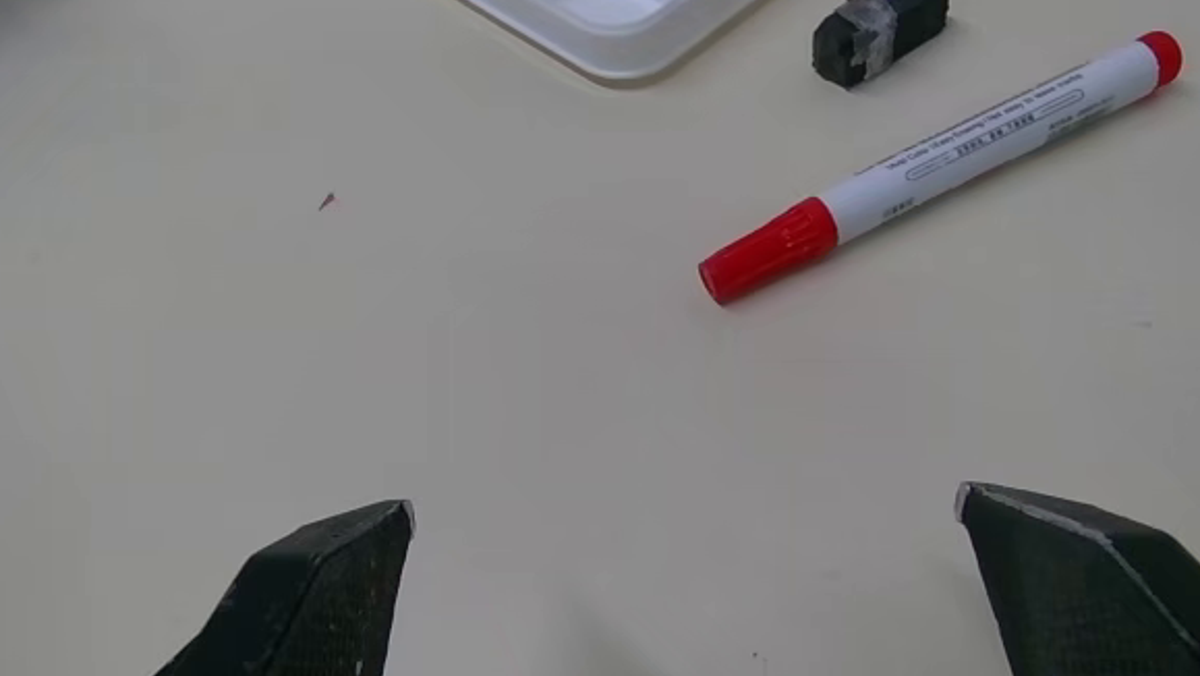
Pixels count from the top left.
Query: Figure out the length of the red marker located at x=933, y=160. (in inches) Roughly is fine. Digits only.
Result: 5
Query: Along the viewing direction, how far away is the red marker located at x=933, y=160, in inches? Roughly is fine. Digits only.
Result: 8
